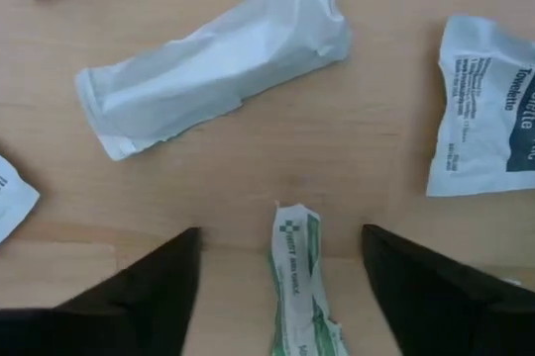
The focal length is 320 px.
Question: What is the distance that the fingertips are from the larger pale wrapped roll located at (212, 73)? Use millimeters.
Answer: approx. 57 millimetres

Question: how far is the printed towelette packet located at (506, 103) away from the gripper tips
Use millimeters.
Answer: approx. 78 millimetres

